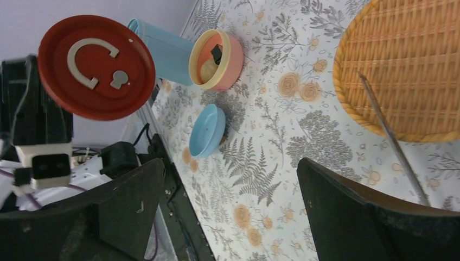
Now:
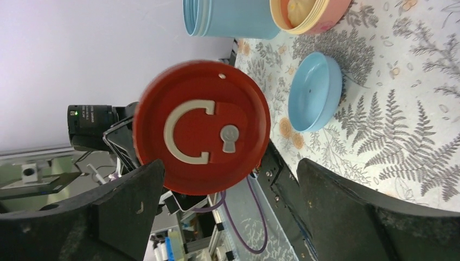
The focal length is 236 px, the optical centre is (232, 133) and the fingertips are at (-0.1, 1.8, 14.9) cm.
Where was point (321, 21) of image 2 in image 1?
[218, 85]
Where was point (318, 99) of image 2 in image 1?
[209, 135]
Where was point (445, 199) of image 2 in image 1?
[267, 205]
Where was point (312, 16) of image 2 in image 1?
[213, 80]
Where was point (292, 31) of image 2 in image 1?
[200, 86]
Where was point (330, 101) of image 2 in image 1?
[215, 137]
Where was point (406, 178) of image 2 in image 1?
[251, 193]
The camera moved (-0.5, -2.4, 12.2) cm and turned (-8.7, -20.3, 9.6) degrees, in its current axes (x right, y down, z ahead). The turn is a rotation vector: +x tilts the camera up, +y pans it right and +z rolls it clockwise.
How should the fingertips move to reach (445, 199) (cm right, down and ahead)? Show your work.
In image 1: (267, 205)
Lens distortion: small
With the camera's turn undone = (267, 205) rotated by (8.7, 20.3, -9.6) degrees = (368, 159)
Disparity in x = 368 - 445 = -77 px
Pixels from centre = 368 - 232 = 136 px
Depth = (focal length · move right - pixels from centre · move ahead) / disparity = (236 · (-0.5) - 136 · 12.2) / (-77) = (-118 - 1659.2) / (-77) = -1777.2 / (-77) = 23.1 cm
Right of the camera ≈ 21.2 cm
Down from the camera ≈ 6.6 cm
From the fingertips = (right, down, depth) - fingertips = (21.2, 6.6, 23.1) - (-0.1, 1.8, 14.9) = (21.3, 4.8, 8.2) cm
Is that point where the fingertips would close? no
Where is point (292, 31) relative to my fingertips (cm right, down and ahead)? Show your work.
In image 1: (200, 86)
Lens distortion: small, but the point shifts too little to triangulate reliably
Estimated depth ≈ 31.4 cm
Right of the camera ≈ 8.1 cm
Down from the camera ≈ -13.7 cm
From the fingertips = (right, down, depth) - fingertips = (8.1, -13.7, 31.4) - (-0.1, 1.8, 14.9) = (8.2, -15.5, 16.5) cm
Is that point where the fingertips would close? no
